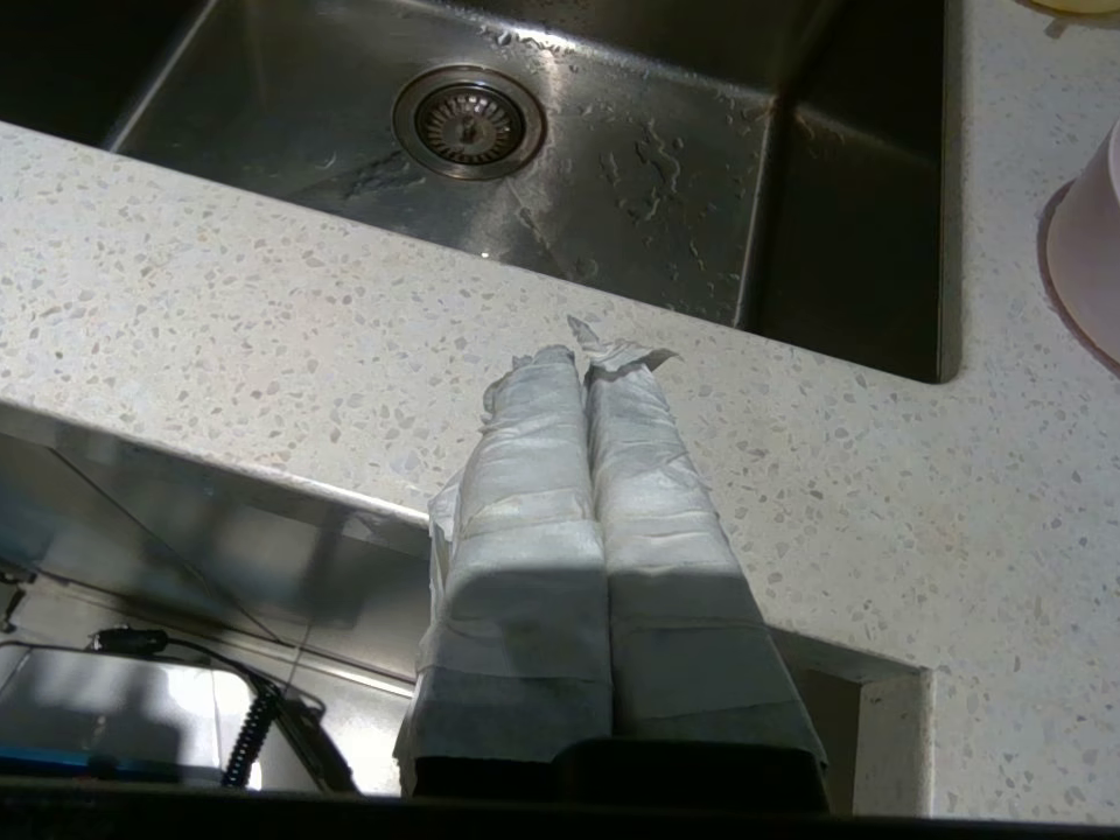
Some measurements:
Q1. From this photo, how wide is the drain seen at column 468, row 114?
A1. approx. 117 mm

